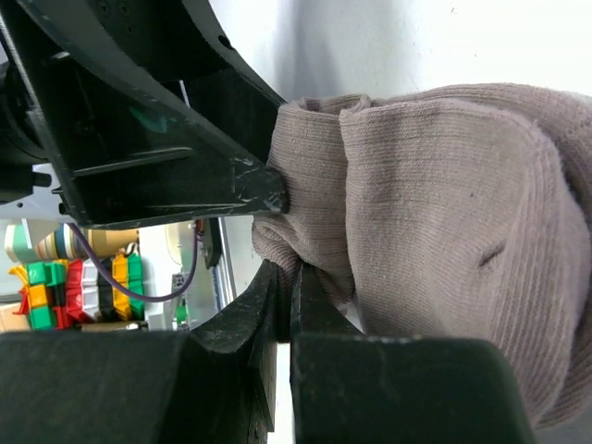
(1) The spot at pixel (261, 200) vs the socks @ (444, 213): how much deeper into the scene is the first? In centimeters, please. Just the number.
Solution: 3.5
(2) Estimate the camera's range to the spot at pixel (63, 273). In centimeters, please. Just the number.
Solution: 201.2
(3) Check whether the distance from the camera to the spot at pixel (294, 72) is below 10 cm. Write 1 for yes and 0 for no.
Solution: 0
